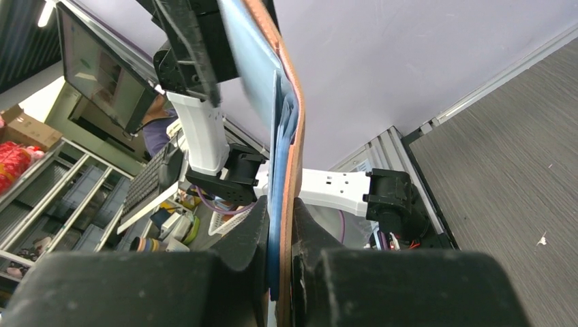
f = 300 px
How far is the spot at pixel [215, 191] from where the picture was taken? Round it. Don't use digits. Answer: fifty-two centimetres
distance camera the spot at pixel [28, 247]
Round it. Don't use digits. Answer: three hundred two centimetres
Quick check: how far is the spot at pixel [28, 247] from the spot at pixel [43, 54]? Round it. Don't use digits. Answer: two hundred fifty-three centimetres
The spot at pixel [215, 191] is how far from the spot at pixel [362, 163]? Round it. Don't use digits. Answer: forty-two centimetres
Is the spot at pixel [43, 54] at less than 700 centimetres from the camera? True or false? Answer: true
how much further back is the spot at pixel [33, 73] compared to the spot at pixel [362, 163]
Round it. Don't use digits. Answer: three hundred six centimetres
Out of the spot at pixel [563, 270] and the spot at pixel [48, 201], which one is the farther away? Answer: the spot at pixel [48, 201]
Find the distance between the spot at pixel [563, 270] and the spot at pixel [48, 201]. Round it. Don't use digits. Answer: four hundred fifteen centimetres
